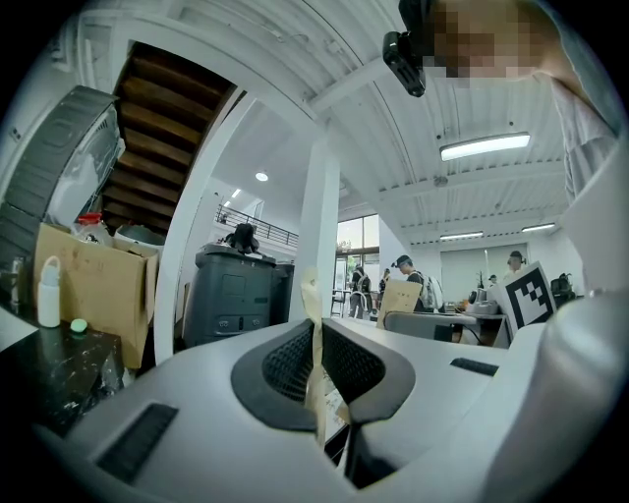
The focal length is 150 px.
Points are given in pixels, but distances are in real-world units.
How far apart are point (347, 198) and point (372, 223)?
1.615 m

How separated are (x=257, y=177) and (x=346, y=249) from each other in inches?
207.99

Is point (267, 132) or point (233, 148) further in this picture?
point (233, 148)

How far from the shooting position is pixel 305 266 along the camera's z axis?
3.563 feet

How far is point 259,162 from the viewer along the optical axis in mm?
5471

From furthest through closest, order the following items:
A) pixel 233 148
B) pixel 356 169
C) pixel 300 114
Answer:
1. pixel 233 148
2. pixel 356 169
3. pixel 300 114

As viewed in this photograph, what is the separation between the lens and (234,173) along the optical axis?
579.4cm

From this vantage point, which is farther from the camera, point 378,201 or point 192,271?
point 378,201

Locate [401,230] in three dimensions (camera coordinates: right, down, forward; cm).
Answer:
(253.5, -51.4, 405.5)

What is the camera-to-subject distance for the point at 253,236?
1.094 metres

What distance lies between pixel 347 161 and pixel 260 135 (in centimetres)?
438.7

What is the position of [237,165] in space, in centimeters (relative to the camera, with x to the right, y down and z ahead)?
(-338.5, -353.4, 547.3)

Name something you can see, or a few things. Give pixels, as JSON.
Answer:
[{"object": "paper packet", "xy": [314, 334]}]

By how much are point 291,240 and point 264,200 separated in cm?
246.6

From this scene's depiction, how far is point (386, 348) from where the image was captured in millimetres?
61

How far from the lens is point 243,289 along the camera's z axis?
0.911 m

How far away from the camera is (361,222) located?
22.528ft

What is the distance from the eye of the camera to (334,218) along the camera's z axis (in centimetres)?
123.0
